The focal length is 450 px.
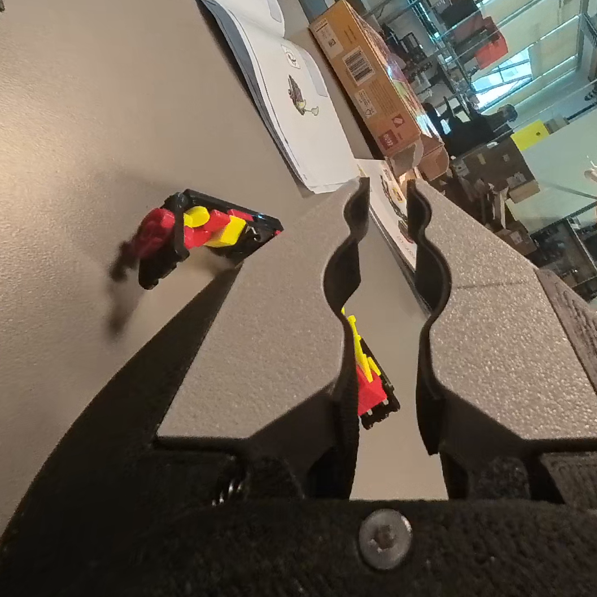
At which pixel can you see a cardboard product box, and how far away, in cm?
(364,79), 41.3 cm

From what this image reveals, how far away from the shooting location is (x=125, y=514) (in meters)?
0.067

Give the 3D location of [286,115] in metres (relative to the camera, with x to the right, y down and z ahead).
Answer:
(-0.006, -0.114, 0.273)

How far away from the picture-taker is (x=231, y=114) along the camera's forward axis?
0.235 meters

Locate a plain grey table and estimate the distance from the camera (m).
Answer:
(24, 127), 0.141 m

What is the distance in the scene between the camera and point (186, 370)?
8.2 cm

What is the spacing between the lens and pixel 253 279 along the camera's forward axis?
0.320ft

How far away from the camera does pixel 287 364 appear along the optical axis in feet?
0.261

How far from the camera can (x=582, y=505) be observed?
0.055m

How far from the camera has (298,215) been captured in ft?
0.807

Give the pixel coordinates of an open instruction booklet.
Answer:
(253, 9)

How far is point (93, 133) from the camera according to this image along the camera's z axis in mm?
159

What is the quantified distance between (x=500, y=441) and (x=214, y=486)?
3.9 centimetres

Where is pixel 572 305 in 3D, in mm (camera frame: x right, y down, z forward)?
(52, 1, 79)
